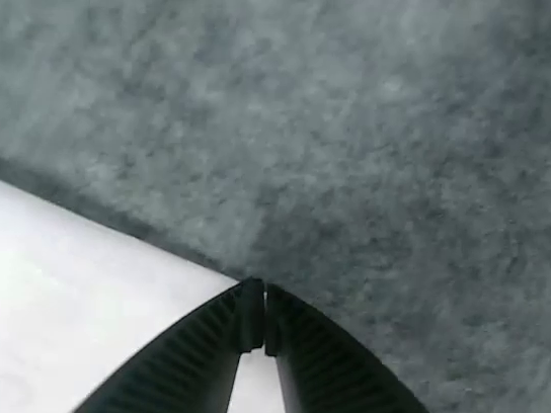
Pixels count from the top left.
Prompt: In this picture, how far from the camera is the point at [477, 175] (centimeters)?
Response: ~12.1 cm.

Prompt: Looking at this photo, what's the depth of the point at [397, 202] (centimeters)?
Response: ~12.2 cm.

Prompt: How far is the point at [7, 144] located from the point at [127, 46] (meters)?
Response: ~0.038 m.

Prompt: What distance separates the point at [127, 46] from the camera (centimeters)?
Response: ~11.1 cm.

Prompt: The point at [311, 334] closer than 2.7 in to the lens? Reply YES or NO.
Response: NO.

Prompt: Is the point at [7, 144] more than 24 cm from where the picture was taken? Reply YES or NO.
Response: NO.

